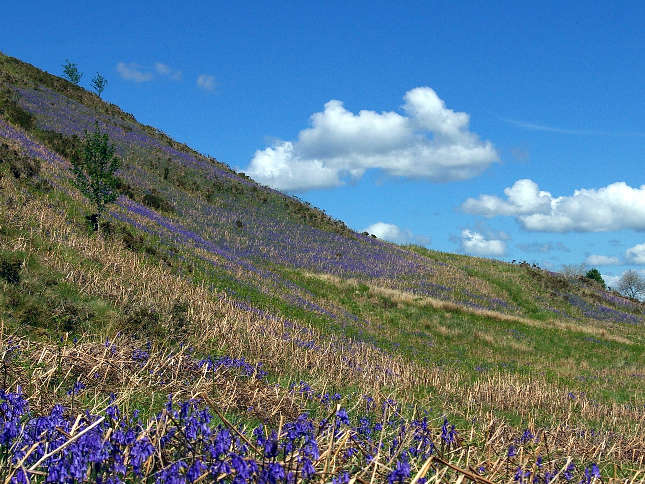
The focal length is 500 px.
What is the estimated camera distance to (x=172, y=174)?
4059 cm

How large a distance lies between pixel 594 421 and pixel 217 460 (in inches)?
393

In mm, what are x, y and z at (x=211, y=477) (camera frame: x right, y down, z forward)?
(-528, 1133, 2461)

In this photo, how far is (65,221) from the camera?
1520 cm

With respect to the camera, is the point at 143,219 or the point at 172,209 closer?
the point at 143,219

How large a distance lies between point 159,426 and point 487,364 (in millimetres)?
17403

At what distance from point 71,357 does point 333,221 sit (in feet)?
134

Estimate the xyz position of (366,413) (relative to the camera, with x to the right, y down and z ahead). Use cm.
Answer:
(56, 214, 626)

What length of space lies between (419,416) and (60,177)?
21152mm

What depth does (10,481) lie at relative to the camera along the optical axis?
2389 millimetres

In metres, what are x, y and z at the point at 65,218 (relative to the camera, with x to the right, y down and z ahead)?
(-7.58, -0.70, 15.57)

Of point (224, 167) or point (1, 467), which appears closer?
point (1, 467)

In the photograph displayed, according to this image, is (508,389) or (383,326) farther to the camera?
(383,326)

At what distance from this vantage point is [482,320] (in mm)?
28461

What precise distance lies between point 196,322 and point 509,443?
24.6ft

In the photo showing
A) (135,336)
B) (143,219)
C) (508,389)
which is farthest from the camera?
(143,219)

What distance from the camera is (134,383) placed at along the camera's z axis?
17.0 feet

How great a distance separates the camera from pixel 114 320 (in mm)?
9057

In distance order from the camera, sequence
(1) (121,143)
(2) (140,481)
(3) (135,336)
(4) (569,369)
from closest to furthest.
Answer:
1. (2) (140,481)
2. (3) (135,336)
3. (4) (569,369)
4. (1) (121,143)

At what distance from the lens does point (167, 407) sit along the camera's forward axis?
4.06 m

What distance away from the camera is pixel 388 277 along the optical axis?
112ft

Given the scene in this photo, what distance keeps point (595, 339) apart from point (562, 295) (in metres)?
13.8

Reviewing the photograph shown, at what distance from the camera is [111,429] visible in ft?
9.49
